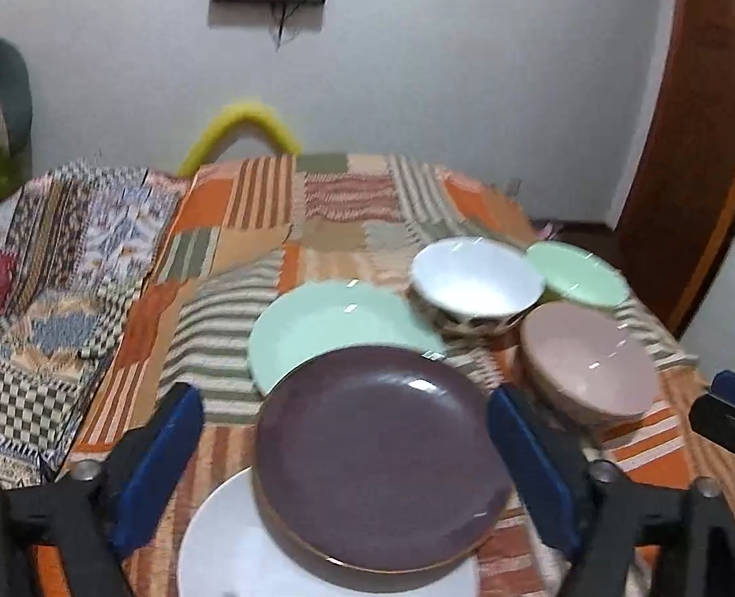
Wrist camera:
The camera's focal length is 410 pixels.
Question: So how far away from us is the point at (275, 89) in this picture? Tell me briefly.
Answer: 134.6 centimeters, roughly.

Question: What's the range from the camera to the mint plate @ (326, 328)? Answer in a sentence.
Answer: I'd say 41.4 centimeters.

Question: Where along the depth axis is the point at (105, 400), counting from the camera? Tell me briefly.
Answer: 37.5 centimeters.

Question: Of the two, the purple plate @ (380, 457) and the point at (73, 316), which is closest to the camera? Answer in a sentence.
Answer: The purple plate @ (380, 457) is closest.

